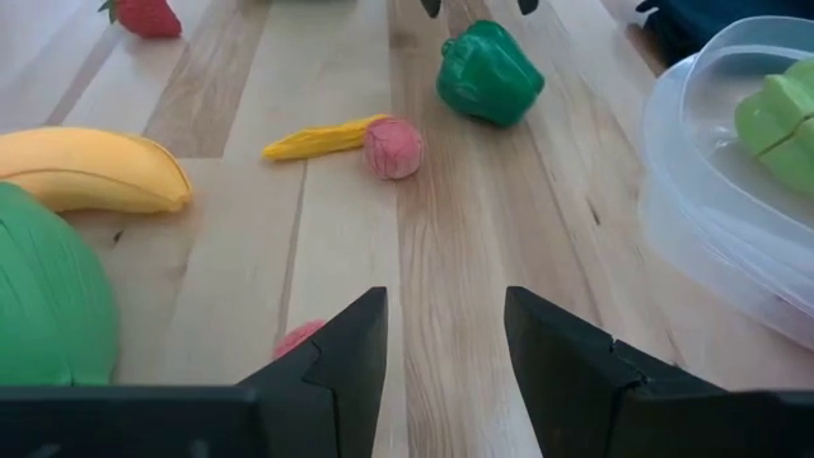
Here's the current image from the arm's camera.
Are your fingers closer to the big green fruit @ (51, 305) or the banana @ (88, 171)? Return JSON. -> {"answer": "big green fruit"}
